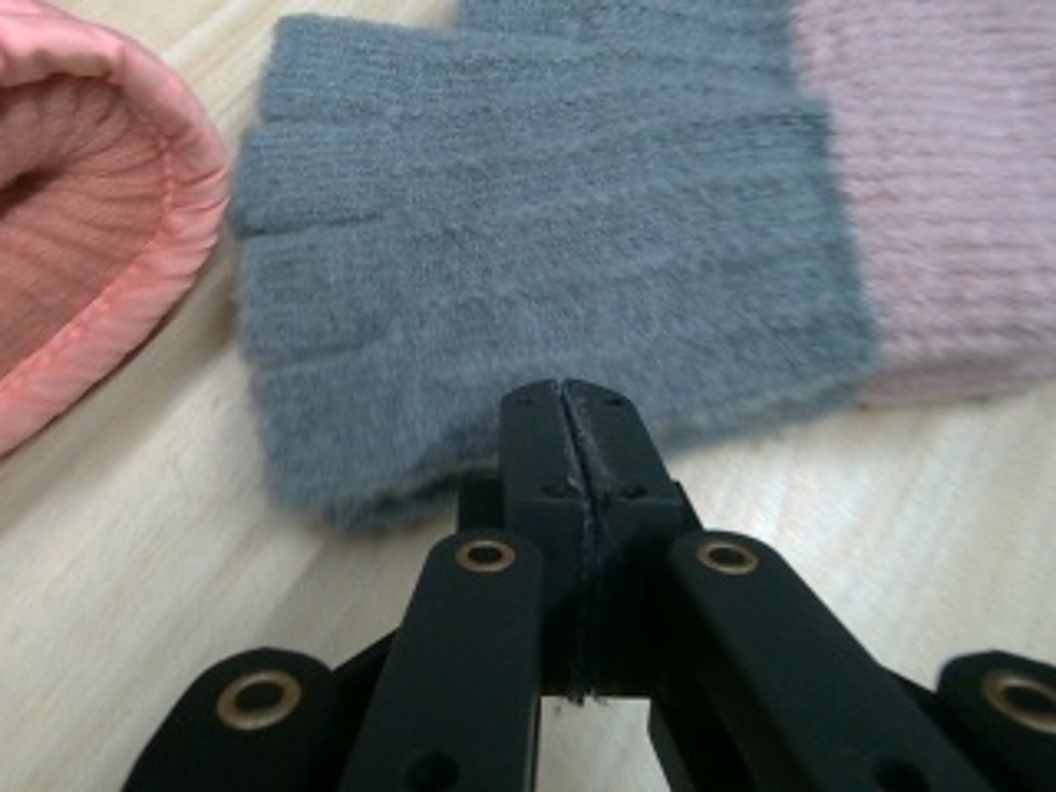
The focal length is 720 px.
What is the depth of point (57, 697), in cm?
10.6
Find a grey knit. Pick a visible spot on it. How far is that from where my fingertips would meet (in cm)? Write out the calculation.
Where the fingertips would meet: pixel (559, 444), depth ≈ 11.4 cm
Grey knit: pixel (539, 206), depth ≈ 12.0 cm
Forward = object depth - fingertip depth = 12.0 - 11.4 = 0.6 cm
Right of the fingertips ≈ -0.3 cm
Down from the fingertips ≈ -3.9 cm
Total distance = √(forward² + right² + down²) = √(0.6² + (-0.3)² + (-3.9)²) = 4.0 cm
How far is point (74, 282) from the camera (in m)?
0.110
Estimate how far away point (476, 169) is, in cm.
12.4
